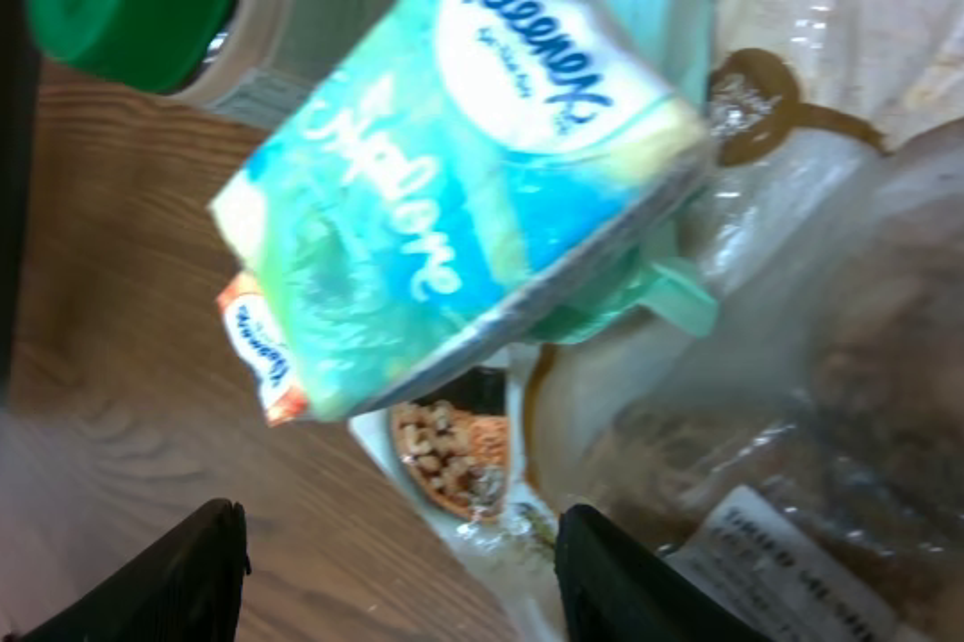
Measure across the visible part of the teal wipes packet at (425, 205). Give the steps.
Real span ~ 7.2 cm
Edges: (273, 341), (619, 32)
Span in the image = sqrt((619 - 273)**2 + (341 - 32)**2) = 464 px
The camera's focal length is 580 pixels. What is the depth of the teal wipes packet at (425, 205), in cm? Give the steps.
Distance from the camera = focal length * real span / span in the image = 580 * 7.2 / 464 = 9.0 cm
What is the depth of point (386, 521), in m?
0.18
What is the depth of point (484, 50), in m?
0.08
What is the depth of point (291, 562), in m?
0.20
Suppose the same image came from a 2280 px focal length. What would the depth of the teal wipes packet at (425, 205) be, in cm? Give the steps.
Distance from the camera = focal length * real span / span in the image = 2280 * 7.2 / 464 = 35.4 cm
